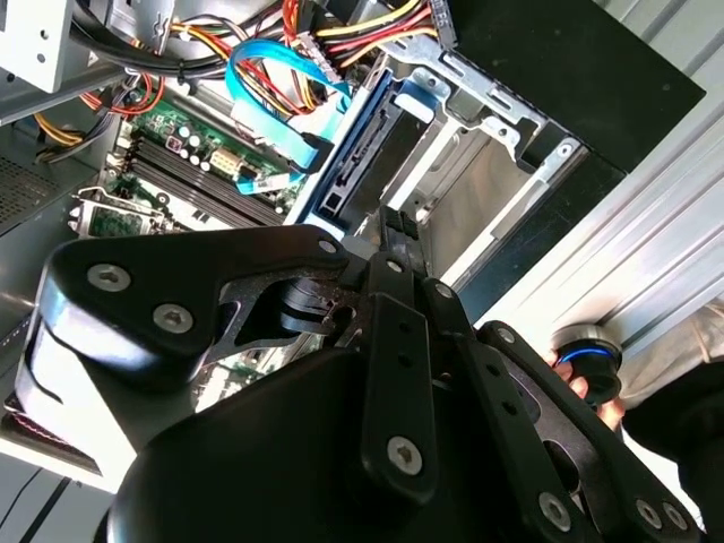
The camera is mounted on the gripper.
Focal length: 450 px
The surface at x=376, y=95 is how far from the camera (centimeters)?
18.9 centimeters

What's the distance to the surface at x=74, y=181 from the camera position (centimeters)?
35.5 centimeters

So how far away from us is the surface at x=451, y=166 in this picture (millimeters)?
352 millimeters

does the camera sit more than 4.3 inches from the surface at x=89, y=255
no

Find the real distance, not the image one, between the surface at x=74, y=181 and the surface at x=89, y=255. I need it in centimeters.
34.0 centimeters

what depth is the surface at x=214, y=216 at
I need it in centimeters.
37.5 centimeters

